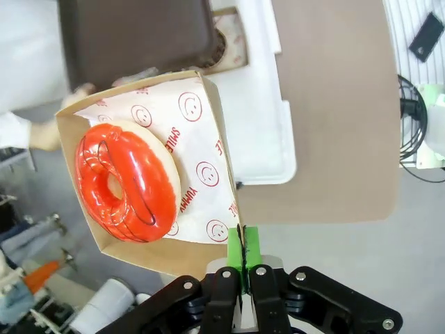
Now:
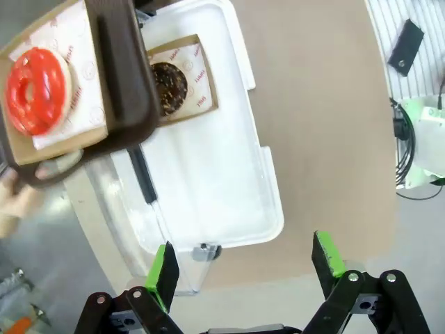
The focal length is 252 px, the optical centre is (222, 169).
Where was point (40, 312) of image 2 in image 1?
[69, 257]
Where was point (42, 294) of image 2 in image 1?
[74, 239]
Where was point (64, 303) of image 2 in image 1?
[92, 249]
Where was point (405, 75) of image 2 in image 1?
[424, 61]
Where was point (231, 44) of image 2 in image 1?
[264, 16]
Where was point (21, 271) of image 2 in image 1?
[56, 215]
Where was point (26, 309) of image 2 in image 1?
[55, 253]
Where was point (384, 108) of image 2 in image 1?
[393, 82]
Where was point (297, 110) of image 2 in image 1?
[314, 74]
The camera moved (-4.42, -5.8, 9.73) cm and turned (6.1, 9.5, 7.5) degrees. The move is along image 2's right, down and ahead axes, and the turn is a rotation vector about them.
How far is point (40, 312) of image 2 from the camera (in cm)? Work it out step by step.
Same point in image 1: (69, 257)
Lens distortion: too large to triangulate
Depth ≈ 231.4 cm
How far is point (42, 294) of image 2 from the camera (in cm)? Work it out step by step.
Same point in image 1: (74, 239)
Lens distortion: too large to triangulate
Depth ≈ 213.9 cm
